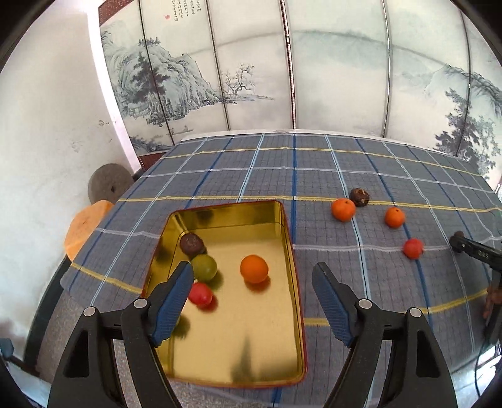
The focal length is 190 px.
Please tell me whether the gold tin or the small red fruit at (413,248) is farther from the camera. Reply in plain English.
The small red fruit is further away.
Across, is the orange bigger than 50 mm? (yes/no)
no
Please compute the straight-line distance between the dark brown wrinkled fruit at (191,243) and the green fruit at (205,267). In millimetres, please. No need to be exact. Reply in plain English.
I get 53 mm.
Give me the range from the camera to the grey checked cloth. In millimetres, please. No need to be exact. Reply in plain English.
414 mm, roughly.
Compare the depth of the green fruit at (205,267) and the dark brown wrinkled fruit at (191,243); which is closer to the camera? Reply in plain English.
The green fruit is the nearer one.
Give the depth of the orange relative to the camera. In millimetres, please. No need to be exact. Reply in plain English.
About 223 mm.
